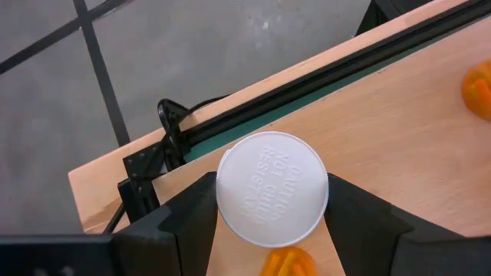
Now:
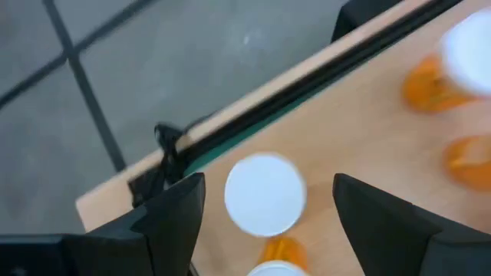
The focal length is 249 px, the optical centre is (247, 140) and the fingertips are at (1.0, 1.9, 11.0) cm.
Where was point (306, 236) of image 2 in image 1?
[319, 250]
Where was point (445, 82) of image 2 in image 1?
out of view
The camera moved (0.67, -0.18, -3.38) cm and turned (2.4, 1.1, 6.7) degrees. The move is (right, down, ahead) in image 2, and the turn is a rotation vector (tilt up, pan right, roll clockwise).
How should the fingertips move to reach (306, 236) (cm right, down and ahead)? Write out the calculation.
Match in image 1: (319, 250)
Lens distortion: small
With the camera's turn undone = (319, 250) rotated by (-2.4, -1.1, -6.7) degrees = (328, 253)
Parallax in x = 328 − 306 = 22 px
Pixels from centre = 328 − 247 = 81 px
Depth = (focal length × move right − pixels from centre × move ahead) ÷ parallax = (249 × 0.67 − 81 × (-3.38)) ÷ 22 = (166.83 − (-273.78)) ÷ 22 = 440.61 ÷ 22 = 20.0 cm
Right of the camera = (x − centre x) × depth ÷ focal length = (306 − 247) × 20.0 ÷ 249 = 4.7 cm
Down from the camera = (y − centre y) × depth ÷ focal length = (236 − 140) × 20.0 ÷ 249 = 7.7 cm
From the fingertips = (right, down, depth) − fingertips = (4.7, 7.7, 20.0) − (1.0, 1.9, 11.0) = (3.7, 5.8, 9.0) cm
Would the fingertips close on that exact spot? no
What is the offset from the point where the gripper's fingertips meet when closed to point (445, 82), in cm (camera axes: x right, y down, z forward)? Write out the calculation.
Match in image 1: out of view, so can't triangulate
Estimated depth ≈ 14.2 cm
Right of the camera = (x − centre x) × depth ÷ focal length = (445 − 247) × 14.2 ÷ 249 = 11.3 cm
Down from the camera = (y − centre y) × depth ÷ focal length = (82 − 140) × 14.2 ÷ 249 = -3.3 cm
From the fingertips = (right, down, depth) − fingertips = (11.3, -3.3, 14.2) − (1.0, 1.9, 11.0) = (10.3, -5.2, 3.2) cm
Would the fingertips close on that exact spot? no
